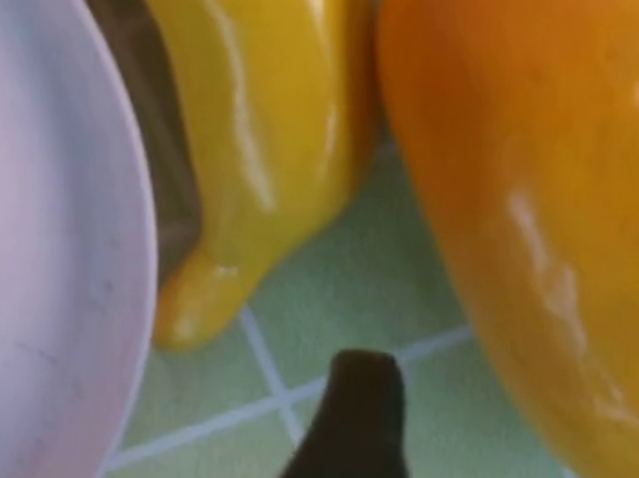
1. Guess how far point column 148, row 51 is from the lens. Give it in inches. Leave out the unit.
7.9
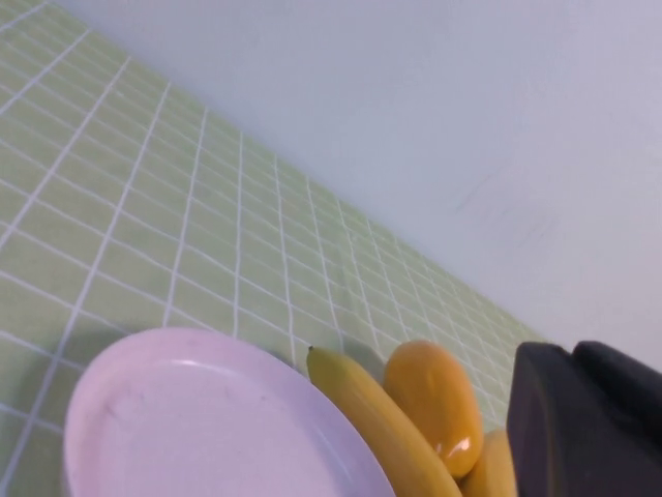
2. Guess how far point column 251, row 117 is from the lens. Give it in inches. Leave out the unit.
28.8
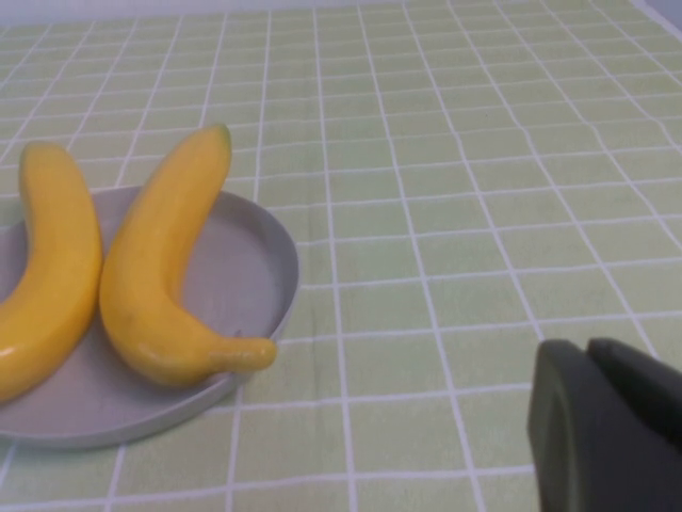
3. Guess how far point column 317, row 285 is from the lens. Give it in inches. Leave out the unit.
14.1
